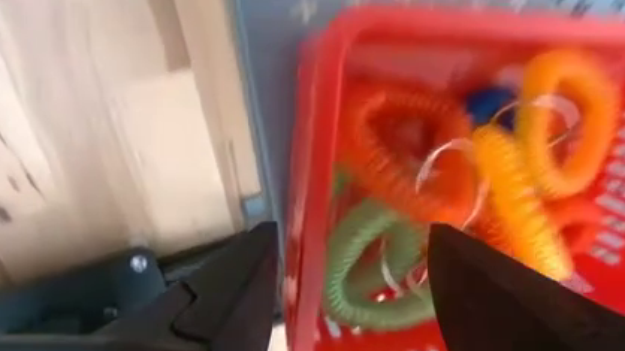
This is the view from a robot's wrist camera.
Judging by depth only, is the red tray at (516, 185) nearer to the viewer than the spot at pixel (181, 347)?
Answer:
No
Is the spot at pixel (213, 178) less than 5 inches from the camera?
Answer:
No
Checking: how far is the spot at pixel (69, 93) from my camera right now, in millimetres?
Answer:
263 millimetres
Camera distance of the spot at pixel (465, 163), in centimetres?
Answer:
16.7 centimetres
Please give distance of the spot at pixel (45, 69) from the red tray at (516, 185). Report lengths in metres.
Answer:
0.237 metres
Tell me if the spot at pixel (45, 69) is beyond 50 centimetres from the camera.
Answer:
No
